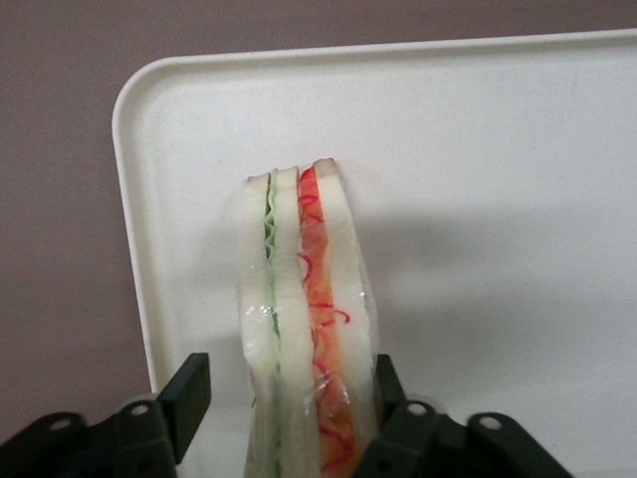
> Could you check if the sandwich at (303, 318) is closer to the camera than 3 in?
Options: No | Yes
No
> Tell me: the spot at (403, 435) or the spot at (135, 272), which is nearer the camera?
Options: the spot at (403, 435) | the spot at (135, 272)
the spot at (403, 435)
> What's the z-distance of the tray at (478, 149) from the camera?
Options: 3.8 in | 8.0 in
8.0 in
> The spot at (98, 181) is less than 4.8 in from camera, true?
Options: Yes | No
No
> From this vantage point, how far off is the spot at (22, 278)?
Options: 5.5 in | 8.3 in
8.3 in
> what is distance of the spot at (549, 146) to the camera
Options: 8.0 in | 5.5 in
8.0 in
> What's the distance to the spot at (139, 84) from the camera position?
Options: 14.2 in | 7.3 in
7.3 in
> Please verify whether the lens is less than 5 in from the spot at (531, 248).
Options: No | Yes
No
